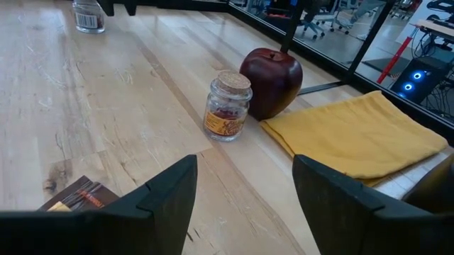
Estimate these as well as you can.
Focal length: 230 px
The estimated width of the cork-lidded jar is 4 centimetres.
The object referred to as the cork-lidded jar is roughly 7 centimetres long.
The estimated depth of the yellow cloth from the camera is 28 centimetres.
